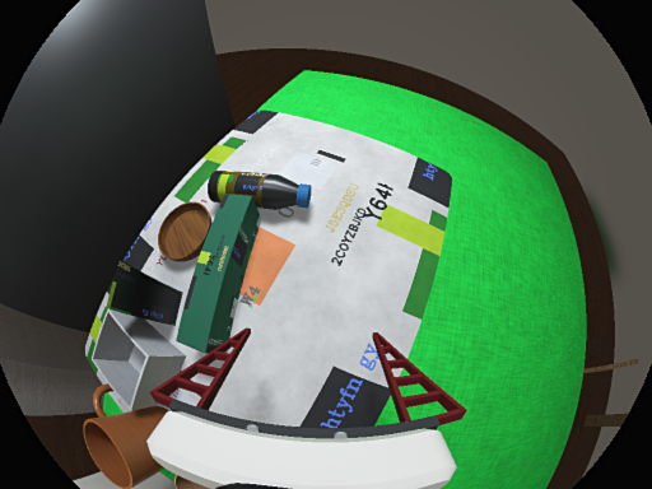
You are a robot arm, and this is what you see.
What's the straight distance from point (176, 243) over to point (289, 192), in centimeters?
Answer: roughly 18 cm
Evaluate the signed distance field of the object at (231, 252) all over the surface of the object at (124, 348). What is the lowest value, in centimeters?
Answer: roughly 3 cm
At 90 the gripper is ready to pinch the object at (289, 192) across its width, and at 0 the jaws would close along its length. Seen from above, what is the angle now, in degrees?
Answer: roughly 8 deg
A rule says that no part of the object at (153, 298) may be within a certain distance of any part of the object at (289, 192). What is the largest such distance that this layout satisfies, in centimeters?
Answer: roughly 13 cm
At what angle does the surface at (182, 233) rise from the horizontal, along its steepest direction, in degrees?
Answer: roughly 0 deg
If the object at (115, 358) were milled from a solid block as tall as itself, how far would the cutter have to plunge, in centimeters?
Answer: roughly 7 cm
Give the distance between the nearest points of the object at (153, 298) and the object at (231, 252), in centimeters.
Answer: roughly 4 cm
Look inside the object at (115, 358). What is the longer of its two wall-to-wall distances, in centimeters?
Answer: roughly 8 cm
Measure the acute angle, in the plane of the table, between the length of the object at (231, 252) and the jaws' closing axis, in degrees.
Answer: roughly 82 deg
